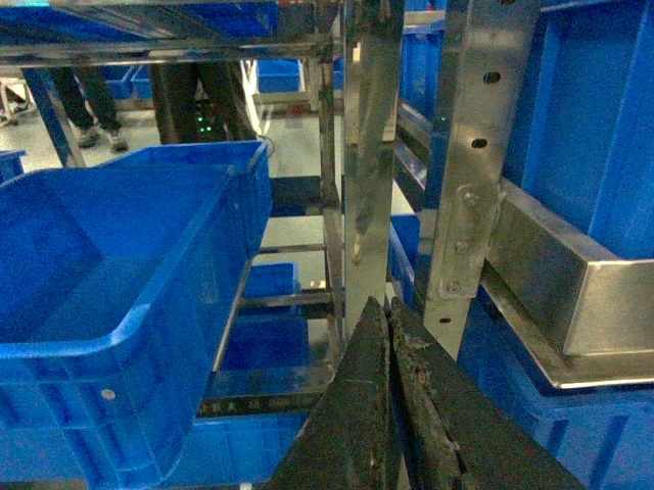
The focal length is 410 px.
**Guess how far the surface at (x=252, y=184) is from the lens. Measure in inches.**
32.0 in.

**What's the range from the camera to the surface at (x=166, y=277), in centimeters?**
34.9 cm.

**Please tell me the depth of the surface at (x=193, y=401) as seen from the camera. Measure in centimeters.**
41.3 cm.

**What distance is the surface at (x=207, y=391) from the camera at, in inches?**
22.7 in.

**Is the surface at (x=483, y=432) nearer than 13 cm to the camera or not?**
Yes.

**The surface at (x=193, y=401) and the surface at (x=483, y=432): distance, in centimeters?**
40.7 cm.

